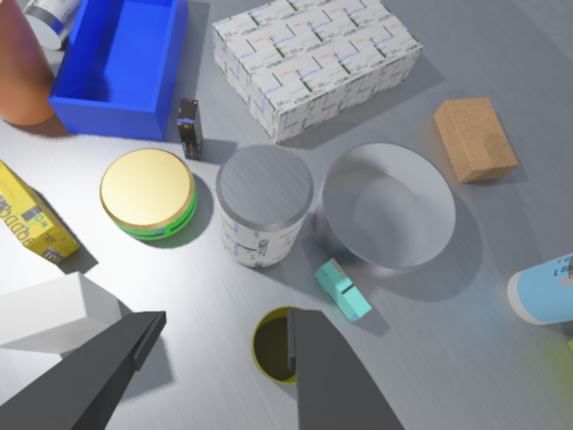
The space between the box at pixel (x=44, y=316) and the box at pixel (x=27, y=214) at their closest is 46 millimeters.
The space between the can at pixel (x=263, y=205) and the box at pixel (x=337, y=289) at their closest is 33 millimeters.
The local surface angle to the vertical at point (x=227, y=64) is 0°.
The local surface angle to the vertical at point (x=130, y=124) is 0°.
